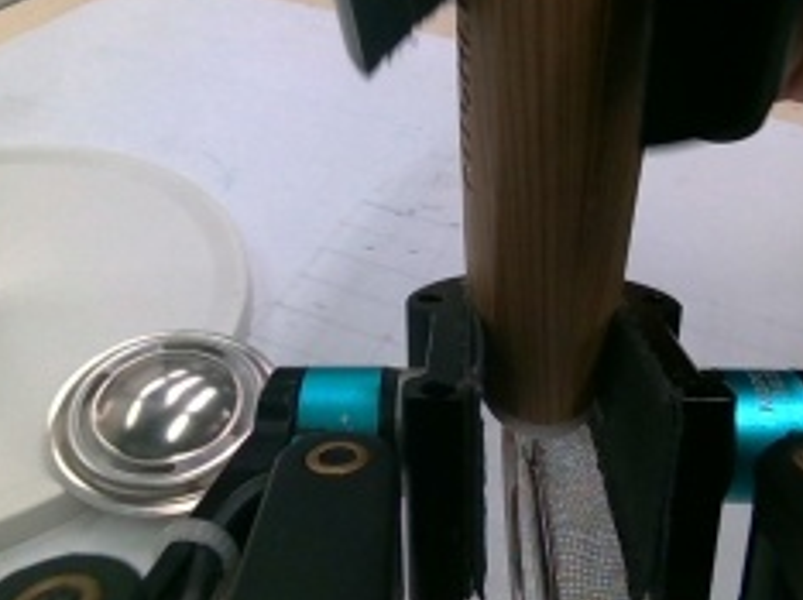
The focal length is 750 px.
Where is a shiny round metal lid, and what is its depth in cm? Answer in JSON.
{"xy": [152, 416], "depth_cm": 23.3}
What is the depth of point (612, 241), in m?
0.087
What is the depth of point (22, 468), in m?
0.222
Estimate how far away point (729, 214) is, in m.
0.374
